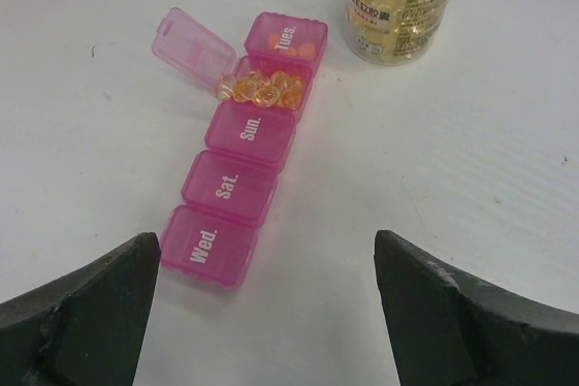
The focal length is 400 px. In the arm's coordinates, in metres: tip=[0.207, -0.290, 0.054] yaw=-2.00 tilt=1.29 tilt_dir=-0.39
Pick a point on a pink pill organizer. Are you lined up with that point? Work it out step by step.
Pink pill organizer: at (211, 232)
Spot straight below the gripper: (278, 265)
Gap right in the picture ~ -0.026 m
Gap up in the picture ~ 0.009 m
Picture right, in the arm's axes = (cos(yaw), sin(yaw)) = (cos(-2.00), sin(-2.00)) = (-0.416, -0.909)
Picture up, in the arm's axes = (-sin(yaw), cos(yaw)) = (0.909, -0.416)
Move = gap right * picture right + gap up * picture up = -0.026 * (-0.416, -0.909) + 0.009 * (0.909, -0.416) = (0.019, 0.020) m
Target = tip + move = (0.207, -0.290) + (0.019, 0.020) = (0.226, -0.270) m
Length of the move = sqrt(0.019**2 + 0.020**2) = 0.028 m
Lined up (within 0.02 m)? 0.028 >= 0.02, so no
